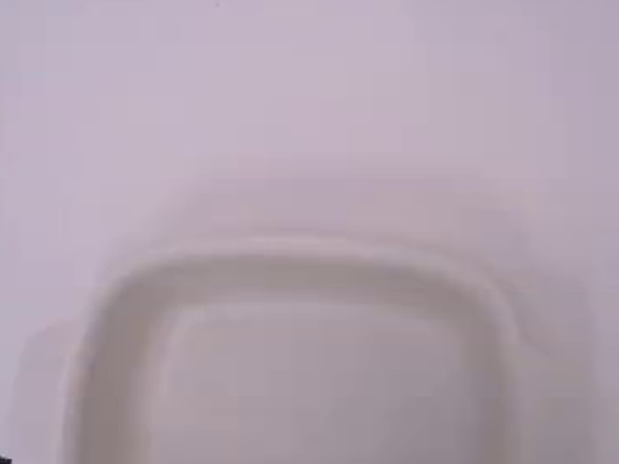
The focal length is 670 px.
* **the white dish near column 303, row 405 depth (inches):** 12
* **measured depth of point column 203, row 28 (inches):** 15
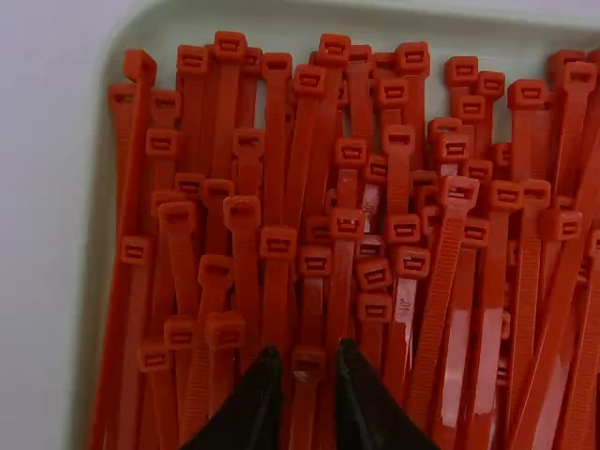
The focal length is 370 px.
* **point column 522, row 20 depth (inches):** 5
* **measured depth of the pale green tray near column 281, row 19 (inches):** 4
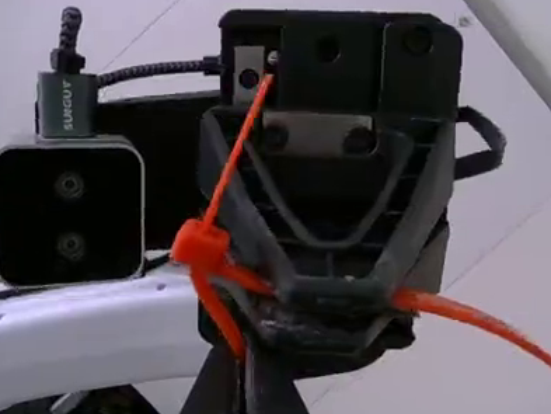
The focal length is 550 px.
* **point column 342, row 331 depth (inches):** 3
* **measured depth of point column 257, row 55 (inches):** 6
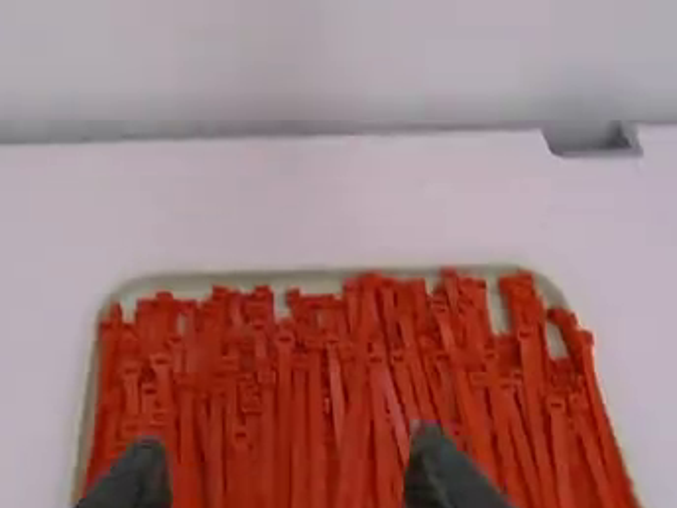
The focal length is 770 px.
* **the shallow tray near column 307, row 274 depth (inches):** 18
* **measured depth of point column 337, row 396 (inches):** 15
